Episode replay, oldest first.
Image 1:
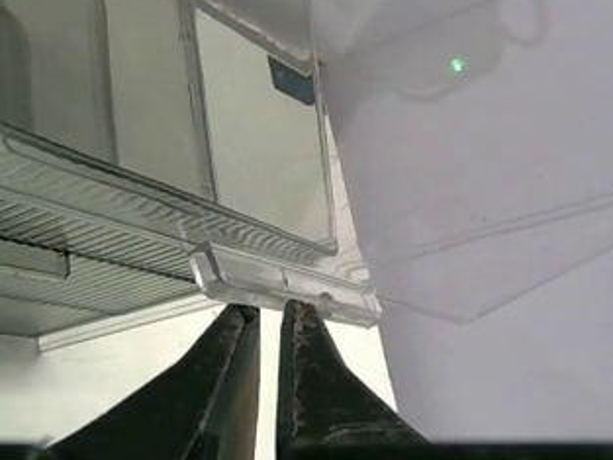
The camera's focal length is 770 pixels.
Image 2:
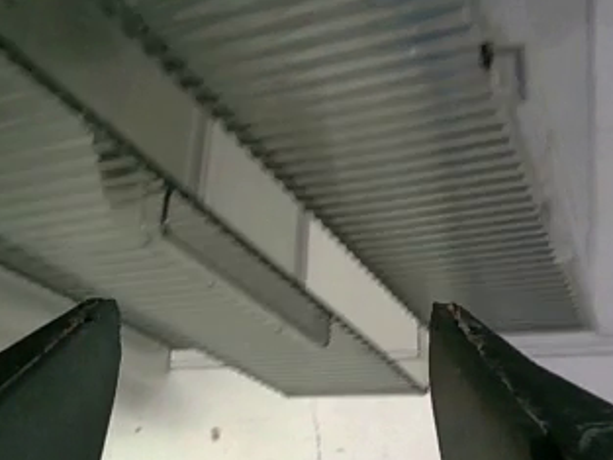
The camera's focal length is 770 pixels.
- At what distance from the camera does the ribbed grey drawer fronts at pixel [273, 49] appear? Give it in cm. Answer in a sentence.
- The depth of the ribbed grey drawer fronts at pixel [273, 49] is 11.4 centimeters.
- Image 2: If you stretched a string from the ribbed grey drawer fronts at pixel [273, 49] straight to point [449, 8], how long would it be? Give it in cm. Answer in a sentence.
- The distance separating the ribbed grey drawer fronts at pixel [273, 49] and point [449, 8] is roughly 2.7 centimeters.
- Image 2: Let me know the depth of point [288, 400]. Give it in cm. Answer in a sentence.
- From where the picture was taken, point [288, 400] is about 40.0 centimeters away.
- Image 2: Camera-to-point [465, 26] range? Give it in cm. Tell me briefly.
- Point [465, 26] is at a depth of 10.6 centimeters.
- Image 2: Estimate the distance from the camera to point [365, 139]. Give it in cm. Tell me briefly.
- Point [365, 139] has a depth from the camera of 13.5 centimeters.
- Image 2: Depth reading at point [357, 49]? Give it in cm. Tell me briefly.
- The photo places point [357, 49] at a depth of 11.2 centimeters.
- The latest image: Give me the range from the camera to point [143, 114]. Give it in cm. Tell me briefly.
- Point [143, 114] appears at a camera distance of 12.0 centimeters.
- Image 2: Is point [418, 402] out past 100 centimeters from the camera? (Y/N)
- N
